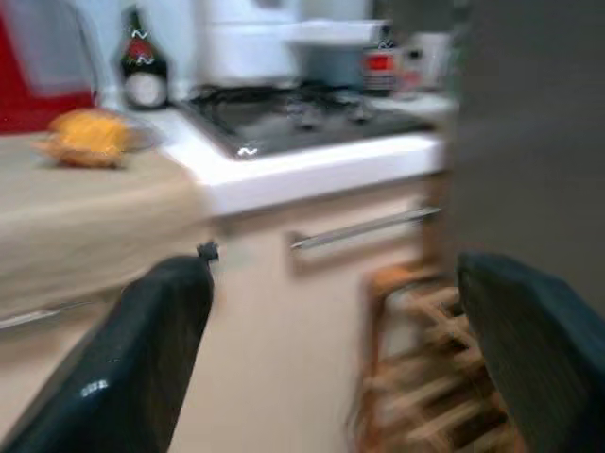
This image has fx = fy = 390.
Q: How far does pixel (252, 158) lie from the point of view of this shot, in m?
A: 0.425 m
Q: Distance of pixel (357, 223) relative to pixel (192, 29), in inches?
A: 23.9 in
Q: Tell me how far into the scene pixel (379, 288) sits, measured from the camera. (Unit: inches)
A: 19.3 in
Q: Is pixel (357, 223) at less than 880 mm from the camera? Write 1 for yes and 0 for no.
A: 1
